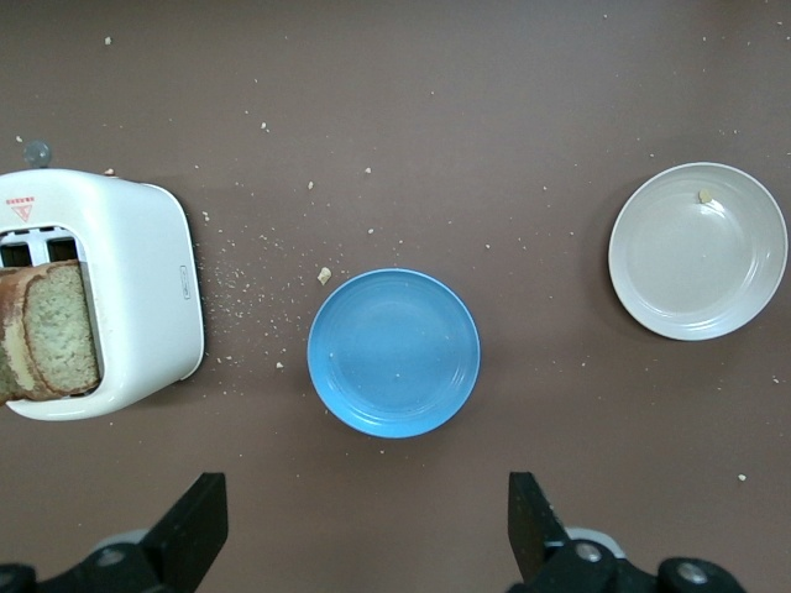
Which direction along each gripper axis, and how far, to get the fingertips on the slices located at (50, 326), in meters? No need to be exact. Return JSON. Use signs: + is right and up and forward. Answer: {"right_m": -0.26, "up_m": 0.02, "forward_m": 0.21}
